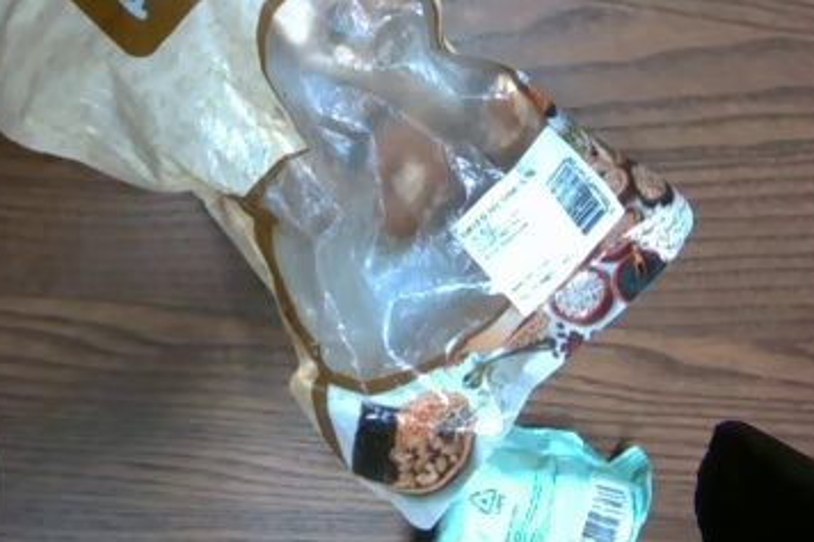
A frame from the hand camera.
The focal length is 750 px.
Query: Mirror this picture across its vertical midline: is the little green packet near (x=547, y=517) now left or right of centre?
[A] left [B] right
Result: A
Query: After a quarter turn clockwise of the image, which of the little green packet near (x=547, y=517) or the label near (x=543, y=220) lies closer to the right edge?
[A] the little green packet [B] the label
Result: B
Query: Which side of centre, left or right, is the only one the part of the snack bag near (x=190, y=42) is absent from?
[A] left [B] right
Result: B
